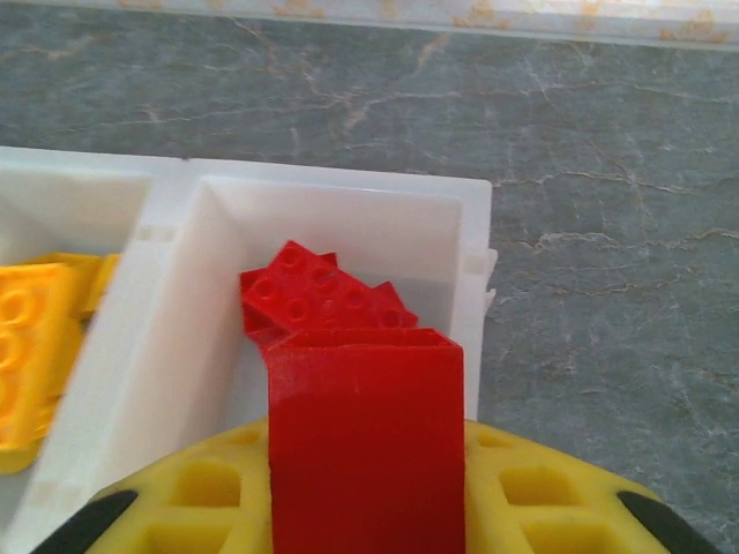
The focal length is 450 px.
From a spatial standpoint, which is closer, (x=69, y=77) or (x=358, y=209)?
(x=358, y=209)

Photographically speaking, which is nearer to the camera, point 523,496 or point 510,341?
point 523,496

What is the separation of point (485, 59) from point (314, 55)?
0.12 m

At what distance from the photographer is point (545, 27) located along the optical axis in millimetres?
309

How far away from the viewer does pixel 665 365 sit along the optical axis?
0.678 feet

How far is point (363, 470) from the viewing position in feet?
0.23

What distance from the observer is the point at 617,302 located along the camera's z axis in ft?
0.72

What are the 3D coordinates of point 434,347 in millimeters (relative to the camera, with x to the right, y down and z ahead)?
(10, 12, 72)

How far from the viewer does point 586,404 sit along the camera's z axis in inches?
7.99

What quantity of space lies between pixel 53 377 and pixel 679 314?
267 millimetres

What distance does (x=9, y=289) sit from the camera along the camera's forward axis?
0.535 feet

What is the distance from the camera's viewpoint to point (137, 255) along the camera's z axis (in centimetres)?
16.2

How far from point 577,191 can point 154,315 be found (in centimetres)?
22.0

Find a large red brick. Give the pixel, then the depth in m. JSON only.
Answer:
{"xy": [367, 439], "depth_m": 0.070}

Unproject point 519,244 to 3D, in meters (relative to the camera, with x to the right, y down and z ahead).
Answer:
(0.077, -0.015, 0.239)

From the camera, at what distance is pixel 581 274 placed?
22.9 centimetres

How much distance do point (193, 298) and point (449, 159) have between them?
0.17m

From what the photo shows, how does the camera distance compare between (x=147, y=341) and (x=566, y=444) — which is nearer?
(x=147, y=341)
